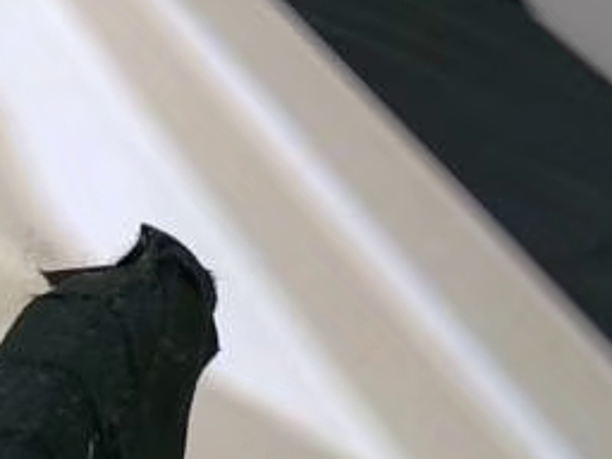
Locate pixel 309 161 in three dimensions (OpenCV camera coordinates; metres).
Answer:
(0.002, -0.023, 0.334)

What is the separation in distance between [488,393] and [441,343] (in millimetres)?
20

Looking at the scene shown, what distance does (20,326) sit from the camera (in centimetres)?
8.2

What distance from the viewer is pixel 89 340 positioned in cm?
8.0

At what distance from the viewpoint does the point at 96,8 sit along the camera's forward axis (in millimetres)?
372

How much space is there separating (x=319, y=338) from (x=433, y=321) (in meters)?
0.035

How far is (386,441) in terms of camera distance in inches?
10.16

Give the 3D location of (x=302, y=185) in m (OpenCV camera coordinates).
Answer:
(-0.001, -0.014, 0.318)

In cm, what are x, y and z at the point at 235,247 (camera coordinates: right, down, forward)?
(-2.1, 0.5, 29.9)

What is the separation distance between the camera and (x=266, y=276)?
0.294 meters

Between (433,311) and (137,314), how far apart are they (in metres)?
0.214

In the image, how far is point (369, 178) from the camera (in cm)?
32.8

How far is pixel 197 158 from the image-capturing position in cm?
32.6

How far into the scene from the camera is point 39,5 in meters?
0.369

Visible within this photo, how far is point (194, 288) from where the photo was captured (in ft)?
0.336

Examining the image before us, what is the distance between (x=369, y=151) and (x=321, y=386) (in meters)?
0.097
